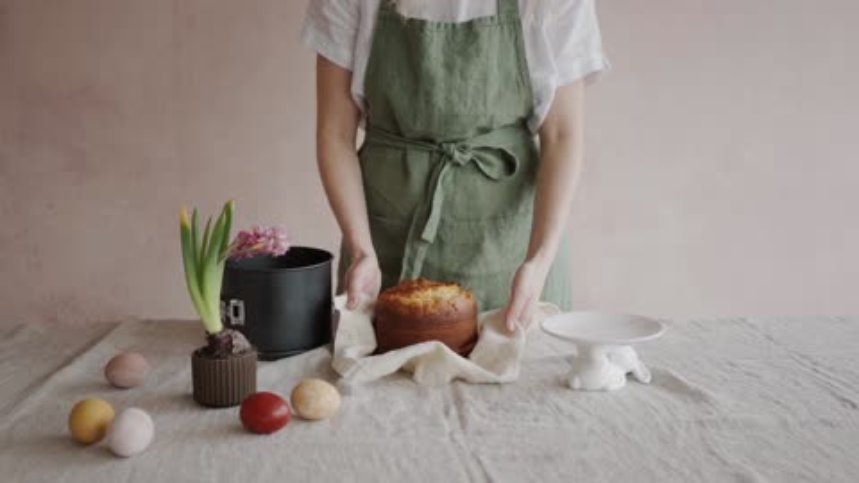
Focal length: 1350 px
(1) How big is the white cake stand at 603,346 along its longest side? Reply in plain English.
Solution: Estimated 15 cm.
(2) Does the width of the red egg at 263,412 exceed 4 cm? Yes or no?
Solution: Yes
